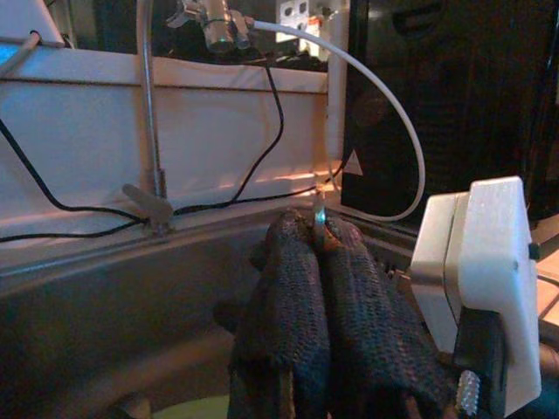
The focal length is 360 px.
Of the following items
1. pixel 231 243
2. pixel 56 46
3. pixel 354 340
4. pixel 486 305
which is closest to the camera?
pixel 354 340

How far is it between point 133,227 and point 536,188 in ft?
1.704

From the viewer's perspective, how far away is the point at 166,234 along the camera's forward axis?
490 millimetres

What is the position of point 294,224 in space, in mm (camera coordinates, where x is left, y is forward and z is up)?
(-3, 86, -4)

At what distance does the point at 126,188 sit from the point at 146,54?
6.46 inches

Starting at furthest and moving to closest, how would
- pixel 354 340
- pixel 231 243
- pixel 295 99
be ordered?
pixel 295 99, pixel 231 243, pixel 354 340

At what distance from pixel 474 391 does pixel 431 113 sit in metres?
0.454

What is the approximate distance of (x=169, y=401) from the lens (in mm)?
425

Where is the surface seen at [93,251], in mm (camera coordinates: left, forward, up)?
(229, 428, -51)

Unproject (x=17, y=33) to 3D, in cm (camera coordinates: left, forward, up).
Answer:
(27.1, 36.1, 18.2)

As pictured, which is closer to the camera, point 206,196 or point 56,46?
point 56,46

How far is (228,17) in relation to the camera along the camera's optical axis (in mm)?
298

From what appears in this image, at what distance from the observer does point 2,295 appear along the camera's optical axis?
34.4 cm

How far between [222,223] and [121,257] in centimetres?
15.3

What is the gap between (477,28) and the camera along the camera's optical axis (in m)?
0.403

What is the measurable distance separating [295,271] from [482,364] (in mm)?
52

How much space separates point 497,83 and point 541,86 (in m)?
0.043

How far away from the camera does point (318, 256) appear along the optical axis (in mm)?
81

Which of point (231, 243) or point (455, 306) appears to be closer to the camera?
point (455, 306)

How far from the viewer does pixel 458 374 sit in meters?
0.082

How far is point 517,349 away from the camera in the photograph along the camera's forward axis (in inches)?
3.59

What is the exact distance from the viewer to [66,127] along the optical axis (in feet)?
1.419

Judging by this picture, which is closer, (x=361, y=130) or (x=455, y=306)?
(x=455, y=306)
